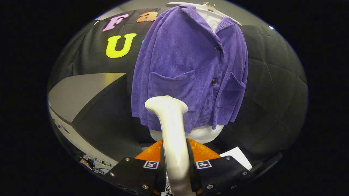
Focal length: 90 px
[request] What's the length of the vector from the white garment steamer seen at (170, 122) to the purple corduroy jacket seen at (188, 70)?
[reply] 18.6 cm
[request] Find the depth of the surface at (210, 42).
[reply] 20.3 cm
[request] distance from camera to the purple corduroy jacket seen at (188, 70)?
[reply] 24.9 cm
